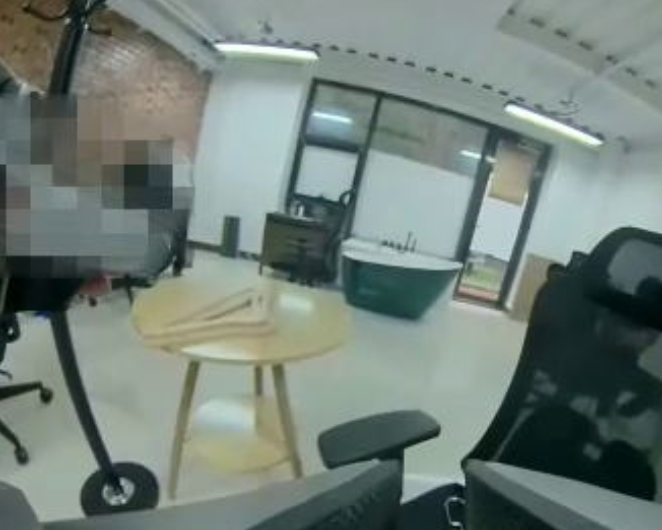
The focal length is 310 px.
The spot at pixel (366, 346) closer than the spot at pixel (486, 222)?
Yes.
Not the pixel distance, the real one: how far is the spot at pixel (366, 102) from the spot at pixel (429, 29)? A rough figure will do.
Close to 2.5 m.
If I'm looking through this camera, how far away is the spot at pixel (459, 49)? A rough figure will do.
4.1 m.
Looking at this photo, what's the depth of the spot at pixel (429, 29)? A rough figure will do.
It's 3.9 m away.
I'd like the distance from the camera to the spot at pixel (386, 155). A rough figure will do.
Approximately 6.3 m.
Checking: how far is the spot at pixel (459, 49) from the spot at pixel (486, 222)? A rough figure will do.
I get 3.4 m.
